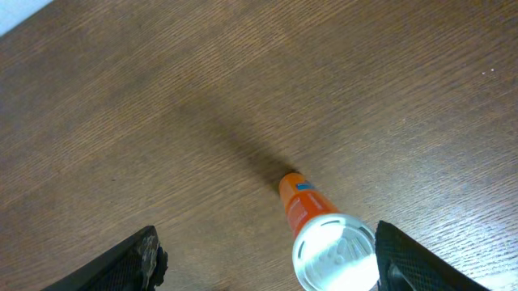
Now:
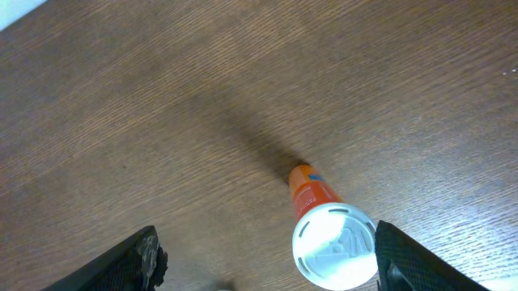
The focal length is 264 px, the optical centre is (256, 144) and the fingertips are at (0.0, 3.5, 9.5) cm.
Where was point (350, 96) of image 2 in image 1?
[334, 101]
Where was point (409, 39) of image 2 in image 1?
[390, 42]
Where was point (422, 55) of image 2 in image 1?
[403, 58]
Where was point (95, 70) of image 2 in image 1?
[80, 84]
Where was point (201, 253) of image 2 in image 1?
[194, 263]
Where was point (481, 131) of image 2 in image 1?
[464, 130]
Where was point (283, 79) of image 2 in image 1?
[268, 86]
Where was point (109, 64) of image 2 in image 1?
[94, 77]
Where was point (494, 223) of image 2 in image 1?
[482, 220]
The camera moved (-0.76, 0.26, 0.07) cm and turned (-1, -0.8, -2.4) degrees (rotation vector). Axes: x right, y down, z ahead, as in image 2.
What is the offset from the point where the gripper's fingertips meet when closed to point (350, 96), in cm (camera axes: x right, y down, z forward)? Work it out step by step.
In image 1: (334, 101)
Lens distortion: small, but the point shifts too little to triangulate reliably
Estimated depth: about 22.7 cm
Right of the camera = (x - centre x) * depth / focal length = (350 - 256) * 22.7 / 264 = 8.1 cm
Down from the camera = (y - centre y) * depth / focal length = (96 - 144) * 22.7 / 264 = -4.1 cm
From the fingertips = (right, down, depth) - fingertips = (8.1, -4.1, 22.7) - (0.0, 3.5, 9.5) = (8.1, -7.6, 13.2) cm
Between the fingers? no
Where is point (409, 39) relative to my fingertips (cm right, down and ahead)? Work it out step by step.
In image 1: (390, 42)
Lens distortion: small
Corrected for the turn = (390, 42) rotated by (1, 0.8, 2.4) degrees = (400, 42)
Parallax in x = 400 - 409 = -9 px, too small to triangulate
Estimated depth: about 21.7 cm
Right of the camera: about 12.8 cm
Down from the camera: about -8.8 cm
From the fingertips = (right, down, depth) - fingertips = (12.8, -8.8, 21.7) - (0.0, 3.5, 9.5) = (12.8, -12.3, 12.2) cm
Between the fingers? no
